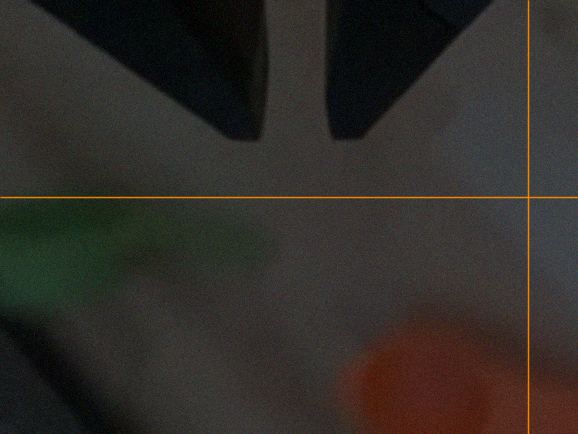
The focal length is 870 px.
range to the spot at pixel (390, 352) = 0.36 m
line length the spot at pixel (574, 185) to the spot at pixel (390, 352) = 0.10 m
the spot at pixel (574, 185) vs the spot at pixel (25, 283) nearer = the spot at pixel (574, 185)
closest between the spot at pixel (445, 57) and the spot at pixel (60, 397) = the spot at pixel (445, 57)
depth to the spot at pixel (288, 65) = 0.39 m
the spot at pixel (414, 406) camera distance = 0.37 m
